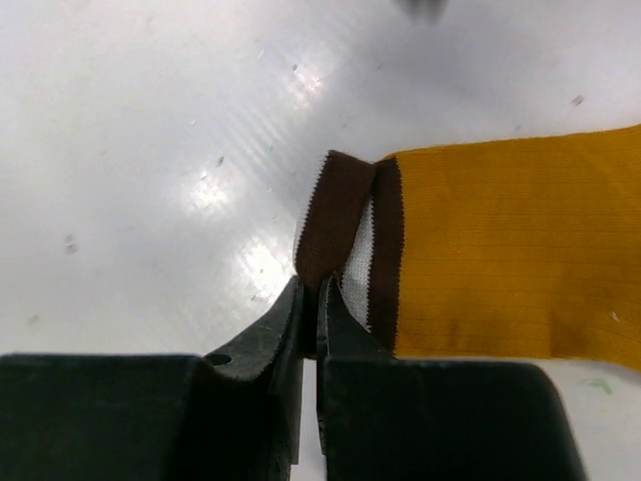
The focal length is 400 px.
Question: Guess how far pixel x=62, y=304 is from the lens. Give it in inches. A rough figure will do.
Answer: 7

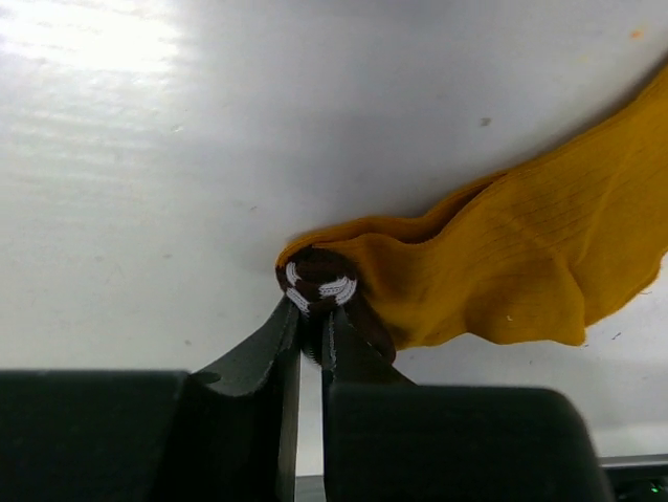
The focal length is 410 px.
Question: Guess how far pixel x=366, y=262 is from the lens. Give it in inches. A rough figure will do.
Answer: 6

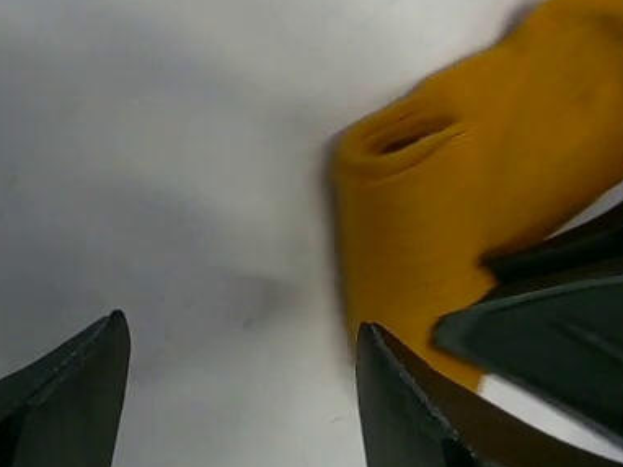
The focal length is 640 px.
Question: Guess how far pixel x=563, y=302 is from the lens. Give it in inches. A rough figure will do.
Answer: 8

